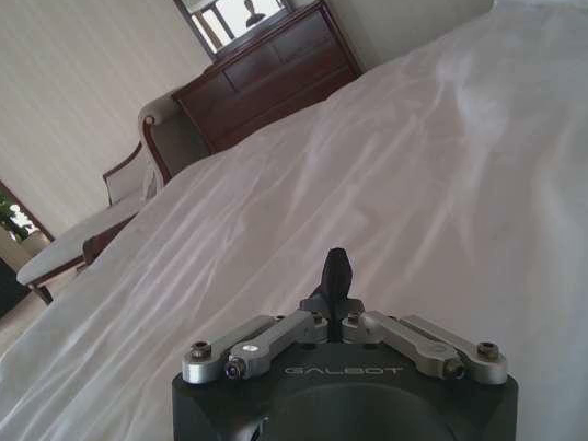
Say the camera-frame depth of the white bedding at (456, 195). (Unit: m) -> 0.41 m
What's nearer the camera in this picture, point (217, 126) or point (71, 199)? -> point (217, 126)
